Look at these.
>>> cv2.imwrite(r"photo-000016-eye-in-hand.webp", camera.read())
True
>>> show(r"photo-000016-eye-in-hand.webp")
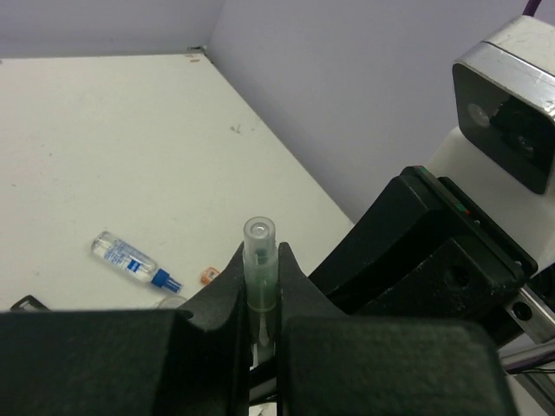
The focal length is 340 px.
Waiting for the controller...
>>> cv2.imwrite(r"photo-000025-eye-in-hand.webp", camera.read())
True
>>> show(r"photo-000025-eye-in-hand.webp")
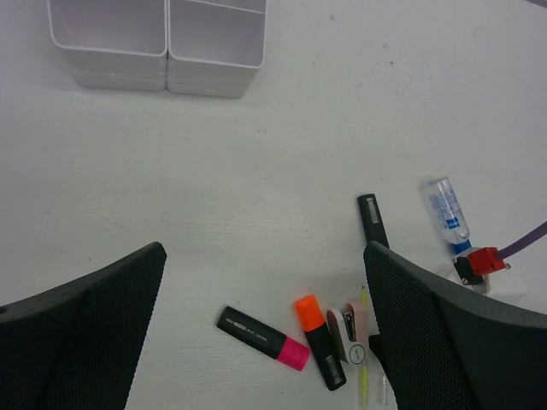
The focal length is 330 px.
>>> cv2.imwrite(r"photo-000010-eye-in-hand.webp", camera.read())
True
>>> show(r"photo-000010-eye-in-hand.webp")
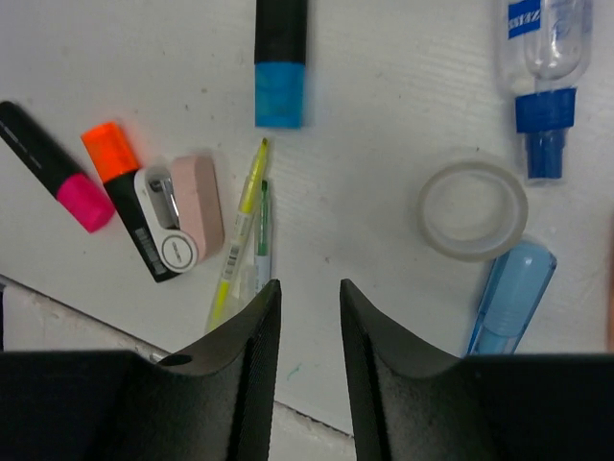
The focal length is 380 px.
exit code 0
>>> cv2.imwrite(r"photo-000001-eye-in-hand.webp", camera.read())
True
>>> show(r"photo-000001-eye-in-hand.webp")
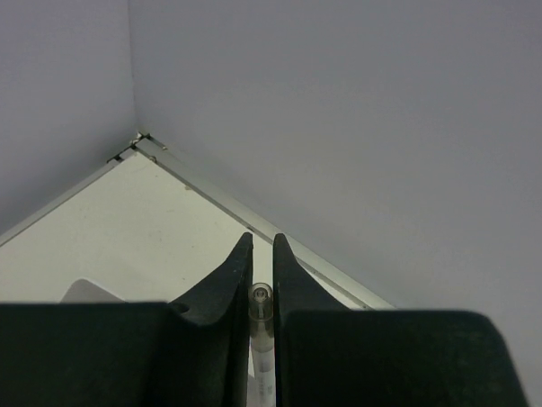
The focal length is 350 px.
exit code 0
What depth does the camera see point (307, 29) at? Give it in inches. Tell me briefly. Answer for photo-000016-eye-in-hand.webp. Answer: About 28.8 inches from the camera.
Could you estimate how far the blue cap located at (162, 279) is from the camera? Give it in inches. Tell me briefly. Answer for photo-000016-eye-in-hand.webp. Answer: Approximately 18.1 inches.
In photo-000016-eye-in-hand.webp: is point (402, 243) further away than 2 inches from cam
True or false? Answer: True.
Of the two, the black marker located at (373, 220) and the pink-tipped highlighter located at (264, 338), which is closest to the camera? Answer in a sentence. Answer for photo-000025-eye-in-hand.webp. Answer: I'd say the pink-tipped highlighter.
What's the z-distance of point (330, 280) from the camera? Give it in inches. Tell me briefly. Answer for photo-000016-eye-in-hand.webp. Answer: About 5.5 inches.
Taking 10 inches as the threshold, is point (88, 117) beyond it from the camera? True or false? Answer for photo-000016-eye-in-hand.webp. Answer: True.
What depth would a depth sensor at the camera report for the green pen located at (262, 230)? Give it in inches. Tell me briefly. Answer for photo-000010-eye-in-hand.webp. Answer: Roughly 9.0 inches from the viewpoint.
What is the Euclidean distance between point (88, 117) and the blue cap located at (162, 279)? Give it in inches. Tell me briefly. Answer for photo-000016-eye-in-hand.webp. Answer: Roughly 13.2 inches.
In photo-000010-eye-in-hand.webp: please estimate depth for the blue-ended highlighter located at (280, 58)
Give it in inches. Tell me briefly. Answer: About 7.4 inches.
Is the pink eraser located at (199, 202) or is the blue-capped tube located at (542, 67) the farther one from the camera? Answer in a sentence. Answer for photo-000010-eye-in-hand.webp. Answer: The pink eraser sits farther back.
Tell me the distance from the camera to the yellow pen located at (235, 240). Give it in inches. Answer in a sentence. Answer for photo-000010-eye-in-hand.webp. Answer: It's 9.0 inches away.
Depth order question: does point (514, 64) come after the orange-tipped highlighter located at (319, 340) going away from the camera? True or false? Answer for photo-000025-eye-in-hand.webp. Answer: True.
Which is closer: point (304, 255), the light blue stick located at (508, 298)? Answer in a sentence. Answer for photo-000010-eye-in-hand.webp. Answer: The nearer one is the light blue stick located at (508, 298).
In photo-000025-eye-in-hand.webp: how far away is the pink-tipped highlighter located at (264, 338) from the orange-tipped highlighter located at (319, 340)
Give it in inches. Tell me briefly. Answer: Roughly 2.5 inches in a straight line.
